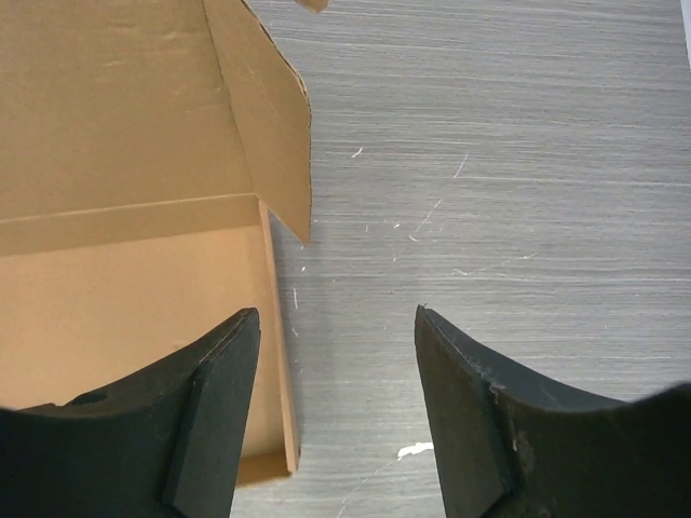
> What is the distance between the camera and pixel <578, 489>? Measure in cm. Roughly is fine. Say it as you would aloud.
Five centimetres.
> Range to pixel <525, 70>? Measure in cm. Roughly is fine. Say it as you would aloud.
Forty centimetres.
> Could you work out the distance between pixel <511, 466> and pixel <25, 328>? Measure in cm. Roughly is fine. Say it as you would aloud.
Thirty-seven centimetres.
